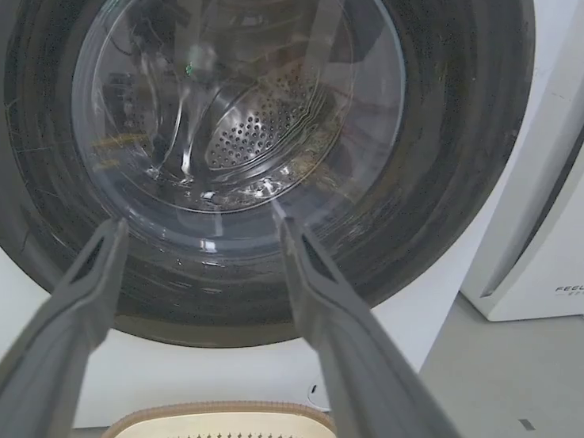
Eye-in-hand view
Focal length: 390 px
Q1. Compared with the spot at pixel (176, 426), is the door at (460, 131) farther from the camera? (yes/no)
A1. No.

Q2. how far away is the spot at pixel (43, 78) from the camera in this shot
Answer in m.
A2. I'd estimate 0.274 metres.

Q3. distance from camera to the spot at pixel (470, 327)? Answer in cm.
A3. The spot at pixel (470, 327) sits about 89.8 centimetres away.

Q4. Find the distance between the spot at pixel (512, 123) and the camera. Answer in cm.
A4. Maybe 37.0 centimetres.

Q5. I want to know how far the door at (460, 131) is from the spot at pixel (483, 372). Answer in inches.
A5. I'd say 23.3 inches.

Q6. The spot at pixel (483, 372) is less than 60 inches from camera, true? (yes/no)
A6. Yes.

